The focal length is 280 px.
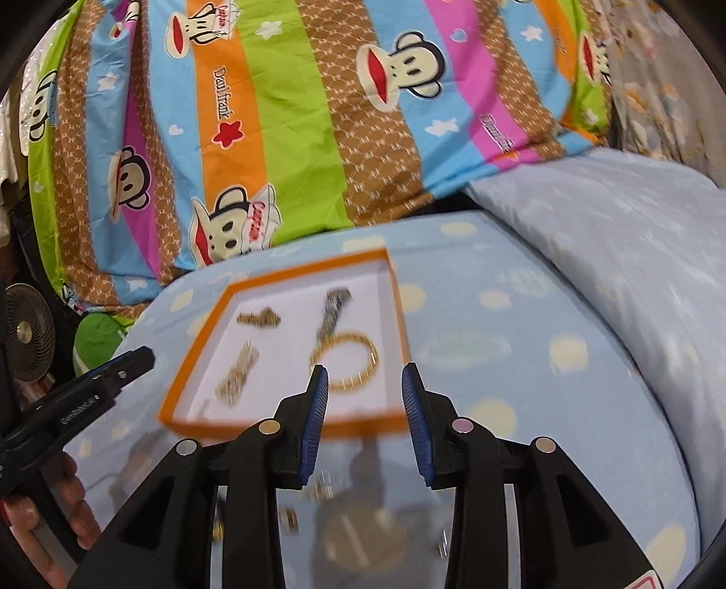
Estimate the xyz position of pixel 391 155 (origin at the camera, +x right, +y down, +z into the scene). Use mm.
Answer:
(49, -275, 463)

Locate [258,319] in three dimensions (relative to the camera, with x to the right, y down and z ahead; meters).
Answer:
(-0.120, 0.017, 0.303)

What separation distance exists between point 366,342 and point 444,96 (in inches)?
20.94

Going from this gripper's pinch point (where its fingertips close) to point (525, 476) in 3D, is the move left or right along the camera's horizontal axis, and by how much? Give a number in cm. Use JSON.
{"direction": "right", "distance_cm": 4.5}

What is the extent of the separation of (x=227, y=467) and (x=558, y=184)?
0.512 m

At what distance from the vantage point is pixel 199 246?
50.2 centimetres

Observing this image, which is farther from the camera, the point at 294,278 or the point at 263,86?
the point at 263,86

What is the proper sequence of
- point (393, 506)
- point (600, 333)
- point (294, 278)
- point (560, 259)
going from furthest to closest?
point (294, 278) > point (560, 259) > point (600, 333) > point (393, 506)

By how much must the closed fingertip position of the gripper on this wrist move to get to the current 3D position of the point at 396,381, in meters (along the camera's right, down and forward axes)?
(0.022, 0.020, 0.073)

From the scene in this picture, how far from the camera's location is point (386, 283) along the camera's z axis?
305mm

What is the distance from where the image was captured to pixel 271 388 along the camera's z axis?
0.224 m

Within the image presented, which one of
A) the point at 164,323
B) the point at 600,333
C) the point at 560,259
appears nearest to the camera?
the point at 600,333

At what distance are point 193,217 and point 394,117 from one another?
0.461 metres

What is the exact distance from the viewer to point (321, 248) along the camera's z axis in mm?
415

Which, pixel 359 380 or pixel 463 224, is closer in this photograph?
pixel 359 380

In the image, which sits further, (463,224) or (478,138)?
(478,138)

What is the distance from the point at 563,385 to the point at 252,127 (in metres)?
0.646

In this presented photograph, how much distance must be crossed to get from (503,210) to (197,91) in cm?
67.6

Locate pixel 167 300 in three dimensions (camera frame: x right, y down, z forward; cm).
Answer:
(-36.6, -0.8, 42.9)

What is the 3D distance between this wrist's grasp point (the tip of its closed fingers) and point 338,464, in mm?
74

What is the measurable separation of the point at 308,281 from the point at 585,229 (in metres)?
0.336

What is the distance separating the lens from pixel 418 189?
1.469ft

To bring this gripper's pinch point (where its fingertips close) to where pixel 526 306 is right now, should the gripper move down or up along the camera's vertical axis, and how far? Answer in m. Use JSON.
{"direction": "up", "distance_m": 0.035}

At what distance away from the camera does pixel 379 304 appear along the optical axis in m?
0.280

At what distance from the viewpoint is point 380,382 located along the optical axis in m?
0.205

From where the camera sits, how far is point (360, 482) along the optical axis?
14.6 cm

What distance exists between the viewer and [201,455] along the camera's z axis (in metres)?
0.061
